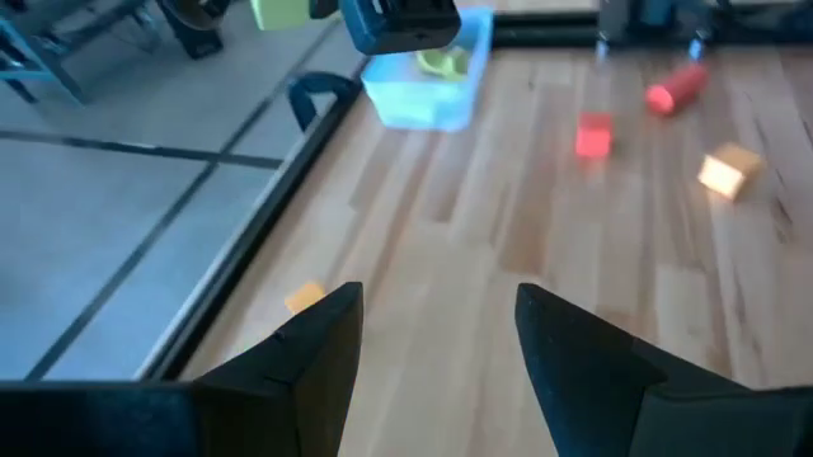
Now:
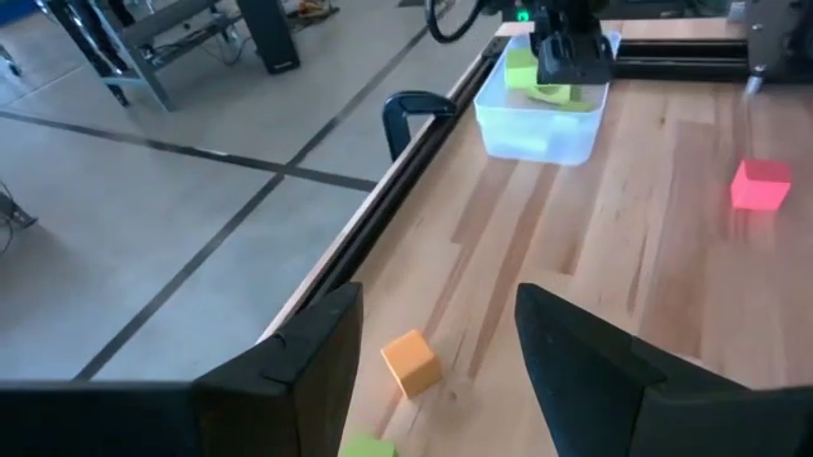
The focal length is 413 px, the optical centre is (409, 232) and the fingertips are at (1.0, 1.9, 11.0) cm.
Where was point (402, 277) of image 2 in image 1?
[306, 242]
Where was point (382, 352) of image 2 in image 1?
[287, 303]
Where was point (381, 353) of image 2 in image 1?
[285, 304]
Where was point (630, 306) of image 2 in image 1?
[492, 242]
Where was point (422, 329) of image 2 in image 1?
[321, 282]
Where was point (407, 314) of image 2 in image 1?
[309, 272]
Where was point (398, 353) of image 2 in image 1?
[297, 302]
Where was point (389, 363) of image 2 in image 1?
[290, 311]
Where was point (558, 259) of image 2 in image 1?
[438, 211]
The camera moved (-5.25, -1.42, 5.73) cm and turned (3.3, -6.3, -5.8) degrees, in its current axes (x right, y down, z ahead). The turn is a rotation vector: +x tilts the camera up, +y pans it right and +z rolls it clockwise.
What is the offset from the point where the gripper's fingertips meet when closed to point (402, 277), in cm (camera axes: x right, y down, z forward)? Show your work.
Same point in image 1: (306, 242)
Lens distortion: small
Corrected for the turn = (306, 242) rotated by (-3.3, 6.3, 5.8) degrees = (351, 257)
Disparity in x = 351 - 402 = -51 px
Pixels from centre = 351 - 409 = -58 px
Depth = (focal length * move right - pixels from centre * move ahead) / disparity = (413 * (-5.25) - (-58) * 5.73) / (-51) = (-2168.25 - (-332.34)) / (-51) = -1835.91 / (-51) = 36.0 cm
Right of the camera = (x - centre x) * depth / focal length = (402 - 409) * 36.0 / 413 = -0.6 cm
Down from the camera = (y - centre y) * depth / focal length = (277 - 232) * 36.0 / 413 = 3.9 cm
Offset = (right, down, depth) - fingertips = (-0.6, 3.9, 36.0) - (1.0, 1.9, 11.0) = (-1.6, 2.0, 25.0) cm
Between the fingers? no
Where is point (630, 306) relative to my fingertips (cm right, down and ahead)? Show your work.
Same point in image 1: (492, 242)
Lens distortion: small
Corrected for the turn = (492, 242) rotated by (-3.3, 6.3, 5.8) degrees = (538, 277)
Disparity in x = 538 - 630 = -92 px
Pixels from centre = 538 - 409 = 129 px
Depth = (focal length * move right - pixels from centre * move ahead) / disparity = (413 * (-5.25) - 129 * 5.73) / (-92) = (-2168.25 - 739.17) / (-92) = -2907.42 / (-92) = 31.6 cm
Right of the camera ~ 17.1 cm
Down from the camera ~ 5.7 cm
Offset = (right, down, depth) - fingertips = (17.1, 5.7, 31.6) - (1.0, 1.9, 11.0) = (16.1, 3.8, 20.6) cm
Between the fingers? no
